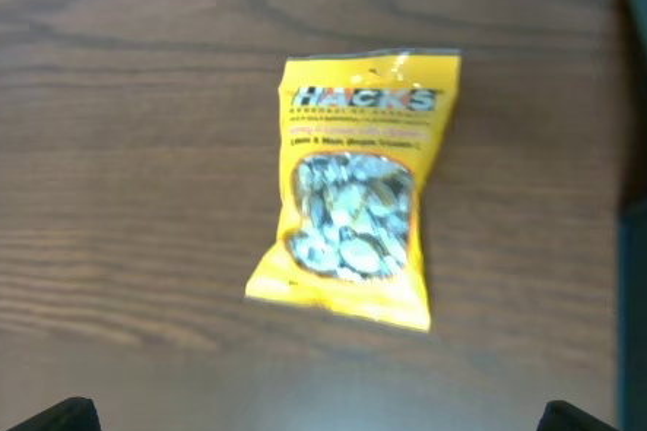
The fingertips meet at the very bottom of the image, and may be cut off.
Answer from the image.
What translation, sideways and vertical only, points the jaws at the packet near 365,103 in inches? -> Just 1.3 in right and 1.1 in up.
